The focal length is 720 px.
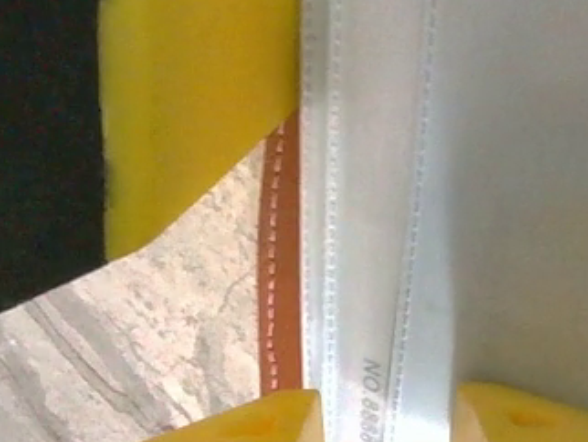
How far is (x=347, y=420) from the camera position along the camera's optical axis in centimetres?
10.8

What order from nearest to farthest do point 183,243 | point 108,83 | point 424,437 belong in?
1. point 108,83
2. point 424,437
3. point 183,243

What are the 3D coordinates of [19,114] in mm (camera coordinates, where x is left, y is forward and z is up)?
(24, 65, 10)

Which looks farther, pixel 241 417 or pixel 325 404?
pixel 325 404

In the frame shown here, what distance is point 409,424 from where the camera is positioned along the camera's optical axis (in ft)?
0.326

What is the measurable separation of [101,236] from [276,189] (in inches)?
1.78

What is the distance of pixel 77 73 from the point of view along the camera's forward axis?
0.216 feet

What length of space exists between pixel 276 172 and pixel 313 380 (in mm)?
33

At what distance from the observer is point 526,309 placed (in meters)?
0.081

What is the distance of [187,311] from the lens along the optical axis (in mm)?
149

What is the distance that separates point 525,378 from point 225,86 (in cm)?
5.0

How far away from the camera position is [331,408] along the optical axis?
110 mm

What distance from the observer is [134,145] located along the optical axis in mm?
71

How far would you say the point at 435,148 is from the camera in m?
0.081

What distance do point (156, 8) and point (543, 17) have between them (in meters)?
0.038

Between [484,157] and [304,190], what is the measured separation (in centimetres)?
3.2

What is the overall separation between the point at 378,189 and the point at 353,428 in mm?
39

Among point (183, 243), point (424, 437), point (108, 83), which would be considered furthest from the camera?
point (183, 243)

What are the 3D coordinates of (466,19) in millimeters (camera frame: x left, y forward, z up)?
(-18, 73, 21)

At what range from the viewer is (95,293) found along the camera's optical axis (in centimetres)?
16.9

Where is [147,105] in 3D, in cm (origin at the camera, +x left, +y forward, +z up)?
(1.4, 7.0, 1.1)

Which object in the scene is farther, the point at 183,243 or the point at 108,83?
the point at 183,243
